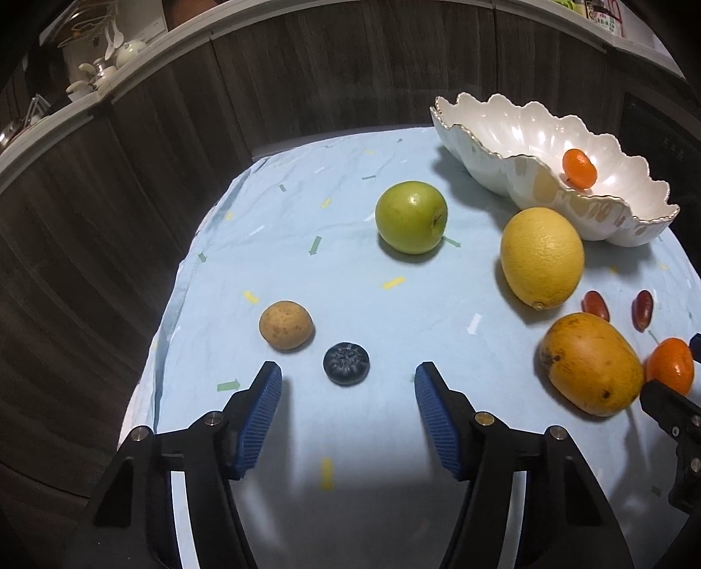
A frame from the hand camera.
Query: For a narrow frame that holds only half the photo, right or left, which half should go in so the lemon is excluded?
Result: Left.
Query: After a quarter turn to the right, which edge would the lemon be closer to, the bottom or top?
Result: Bottom.
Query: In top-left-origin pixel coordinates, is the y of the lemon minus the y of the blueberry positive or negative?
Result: Negative.
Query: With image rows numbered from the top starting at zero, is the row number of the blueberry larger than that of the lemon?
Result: Yes.
